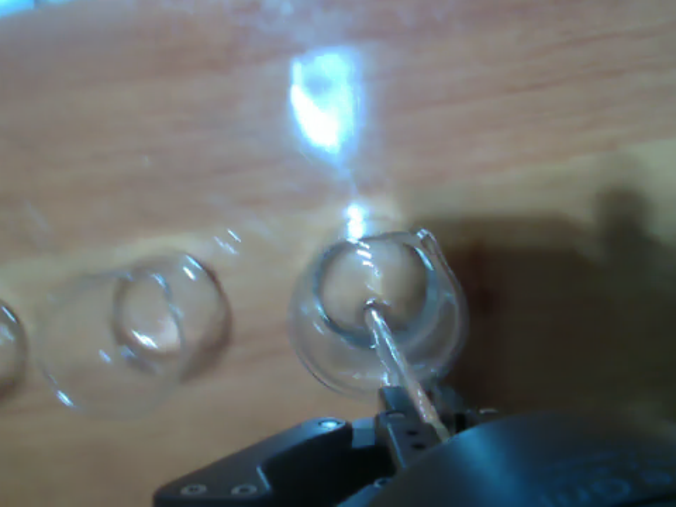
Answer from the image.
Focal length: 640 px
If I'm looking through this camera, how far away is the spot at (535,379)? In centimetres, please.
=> Roughly 42.5 centimetres.
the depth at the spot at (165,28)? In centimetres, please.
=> 39.9 centimetres or so.
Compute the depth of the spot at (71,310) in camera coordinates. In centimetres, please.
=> Approximately 42.7 centimetres.
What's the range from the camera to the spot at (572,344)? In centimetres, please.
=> It's about 42.1 centimetres away.
